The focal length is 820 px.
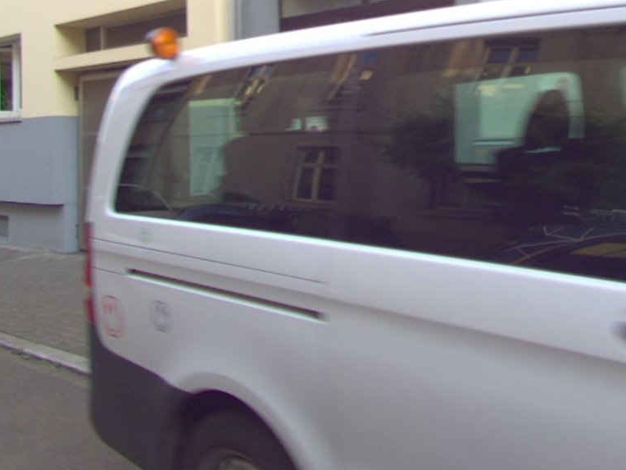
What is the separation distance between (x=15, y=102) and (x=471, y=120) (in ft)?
37.3

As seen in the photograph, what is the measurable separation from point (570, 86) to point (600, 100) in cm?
8

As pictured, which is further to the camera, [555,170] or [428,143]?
[428,143]

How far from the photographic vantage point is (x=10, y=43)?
39.8 feet

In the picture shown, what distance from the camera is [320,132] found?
238 centimetres

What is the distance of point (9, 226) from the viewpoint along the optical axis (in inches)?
478

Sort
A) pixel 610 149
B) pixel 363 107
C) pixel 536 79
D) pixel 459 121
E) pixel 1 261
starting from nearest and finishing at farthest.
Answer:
pixel 610 149 → pixel 536 79 → pixel 459 121 → pixel 363 107 → pixel 1 261

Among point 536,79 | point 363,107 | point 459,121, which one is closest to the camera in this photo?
point 536,79

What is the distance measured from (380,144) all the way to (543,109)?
47 centimetres

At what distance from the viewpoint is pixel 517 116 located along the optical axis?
189cm

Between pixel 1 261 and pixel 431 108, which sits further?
pixel 1 261

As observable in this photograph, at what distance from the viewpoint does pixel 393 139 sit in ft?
6.59

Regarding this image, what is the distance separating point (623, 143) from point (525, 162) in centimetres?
23

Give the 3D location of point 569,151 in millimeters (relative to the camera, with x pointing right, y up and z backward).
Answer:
(579, 182, -1791)

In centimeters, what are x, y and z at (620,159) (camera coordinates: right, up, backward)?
(68, 16, -175)

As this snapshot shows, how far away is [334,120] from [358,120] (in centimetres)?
9

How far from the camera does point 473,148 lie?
1991 millimetres

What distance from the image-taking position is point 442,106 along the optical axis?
2.03 metres

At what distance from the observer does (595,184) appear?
71.1 inches

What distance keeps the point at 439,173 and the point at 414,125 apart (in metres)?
0.14

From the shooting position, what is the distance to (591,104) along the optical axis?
72.5 inches

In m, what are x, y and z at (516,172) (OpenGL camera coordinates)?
(0.48, 0.15, -1.91)

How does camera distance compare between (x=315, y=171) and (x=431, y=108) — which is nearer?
(x=431, y=108)
